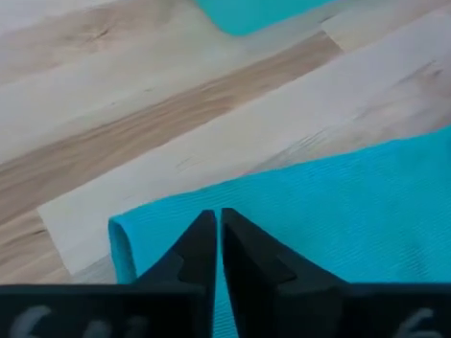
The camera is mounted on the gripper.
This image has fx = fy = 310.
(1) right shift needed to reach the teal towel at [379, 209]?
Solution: Yes
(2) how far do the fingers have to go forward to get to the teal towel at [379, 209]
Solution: Around 8.1 centimeters
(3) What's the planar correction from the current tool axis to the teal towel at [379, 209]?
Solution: 11.3 centimeters to the right and 3.6 centimeters down
